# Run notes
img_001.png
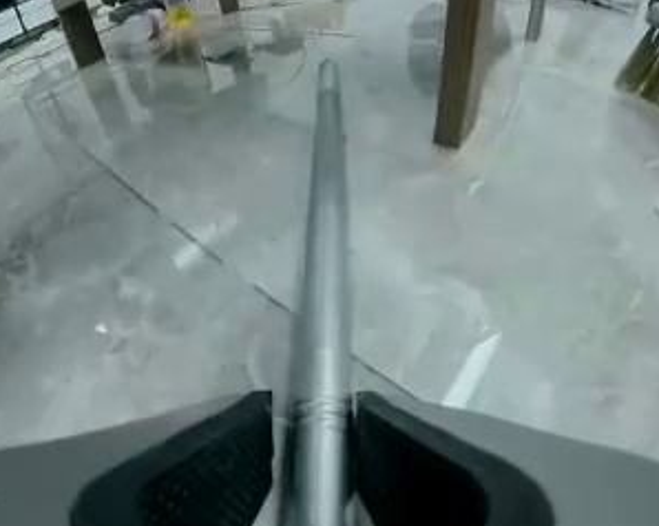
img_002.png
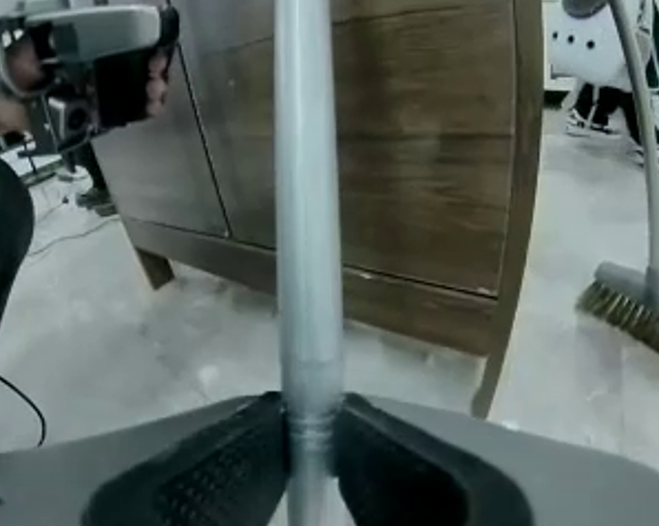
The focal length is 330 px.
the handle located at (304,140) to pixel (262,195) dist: 31.7 centimeters
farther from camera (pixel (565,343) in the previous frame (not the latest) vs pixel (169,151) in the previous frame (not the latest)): pixel (169,151) in the previous frame (not the latest)
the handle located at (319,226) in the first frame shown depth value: 15.4 centimeters
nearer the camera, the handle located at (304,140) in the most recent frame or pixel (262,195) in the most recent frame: the handle located at (304,140) in the most recent frame
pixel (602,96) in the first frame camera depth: 28.1 centimeters
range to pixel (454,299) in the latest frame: 32.8 centimeters
